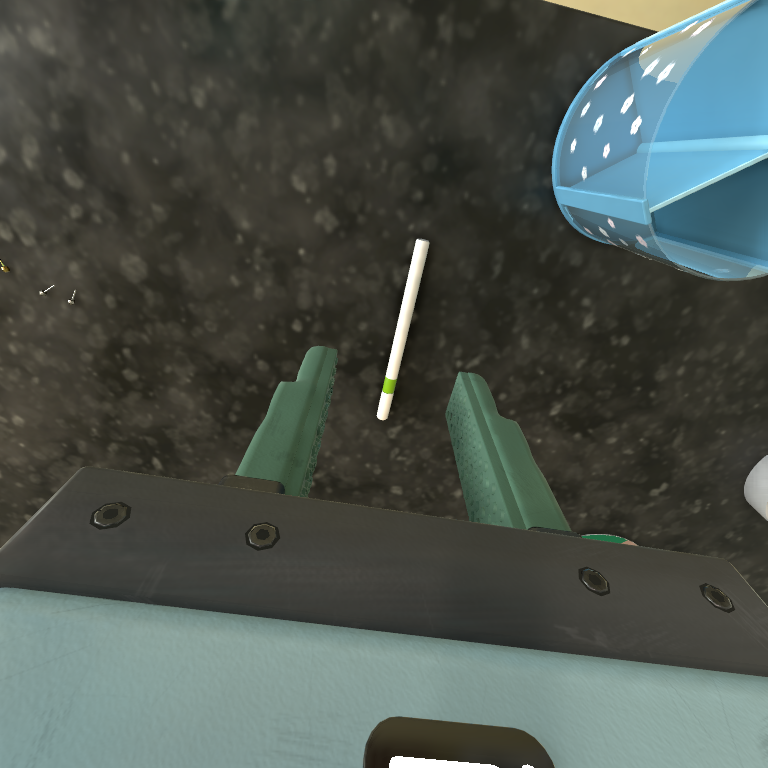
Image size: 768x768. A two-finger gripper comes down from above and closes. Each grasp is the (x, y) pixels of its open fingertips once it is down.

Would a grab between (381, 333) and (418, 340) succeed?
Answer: Yes

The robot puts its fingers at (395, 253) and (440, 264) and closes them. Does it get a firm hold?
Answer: No

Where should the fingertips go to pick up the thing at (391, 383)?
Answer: [[379, 332], [420, 340]]

